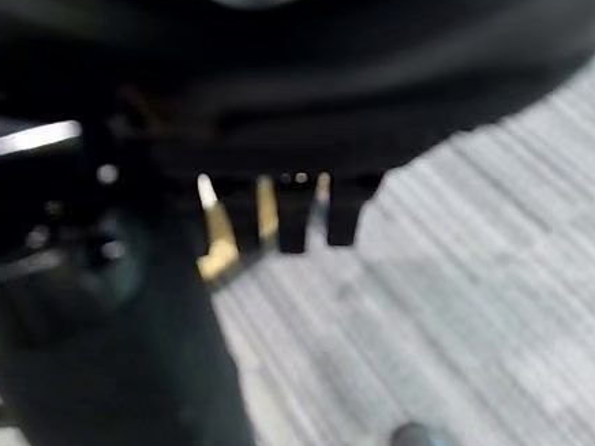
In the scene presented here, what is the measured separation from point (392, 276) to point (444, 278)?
6.9cm

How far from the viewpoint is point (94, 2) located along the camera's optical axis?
0.145 ft

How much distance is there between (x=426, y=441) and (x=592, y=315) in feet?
0.844

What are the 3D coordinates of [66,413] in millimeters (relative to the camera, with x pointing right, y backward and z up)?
(-38, -64, -32)

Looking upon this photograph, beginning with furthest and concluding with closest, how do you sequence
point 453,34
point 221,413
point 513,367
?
point 513,367 → point 221,413 → point 453,34

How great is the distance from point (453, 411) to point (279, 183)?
1.648 feet

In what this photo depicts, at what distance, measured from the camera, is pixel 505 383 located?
49.7 cm

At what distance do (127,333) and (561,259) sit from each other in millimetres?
597

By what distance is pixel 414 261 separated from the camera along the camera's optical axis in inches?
22.75

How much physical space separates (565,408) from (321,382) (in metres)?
0.296

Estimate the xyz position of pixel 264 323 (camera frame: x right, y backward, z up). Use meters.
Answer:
(-0.050, -0.603, -0.153)

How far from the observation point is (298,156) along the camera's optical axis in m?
0.063

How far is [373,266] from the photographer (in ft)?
1.935

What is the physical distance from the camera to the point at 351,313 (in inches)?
22.64

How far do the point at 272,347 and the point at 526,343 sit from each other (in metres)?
0.336

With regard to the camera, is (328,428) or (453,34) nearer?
(453,34)

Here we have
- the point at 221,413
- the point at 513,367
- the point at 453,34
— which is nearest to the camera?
the point at 453,34

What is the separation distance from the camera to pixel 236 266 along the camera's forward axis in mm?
648

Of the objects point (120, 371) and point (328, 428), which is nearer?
point (120, 371)

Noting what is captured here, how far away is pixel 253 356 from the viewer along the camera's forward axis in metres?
0.590

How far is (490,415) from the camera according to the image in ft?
1.603

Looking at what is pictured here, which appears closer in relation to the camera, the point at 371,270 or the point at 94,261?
the point at 94,261

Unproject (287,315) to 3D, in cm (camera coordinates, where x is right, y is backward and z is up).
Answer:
(-1.5, -59.9, -13.9)
